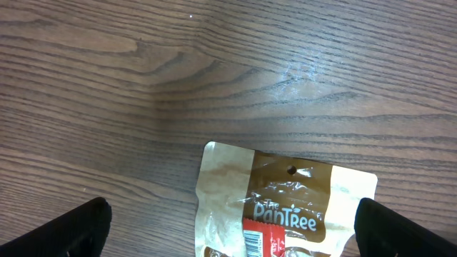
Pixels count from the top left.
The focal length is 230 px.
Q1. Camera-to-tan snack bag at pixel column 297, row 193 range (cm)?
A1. 19.4 centimeters

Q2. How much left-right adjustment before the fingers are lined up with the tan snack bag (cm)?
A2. right: 5.8 centimeters

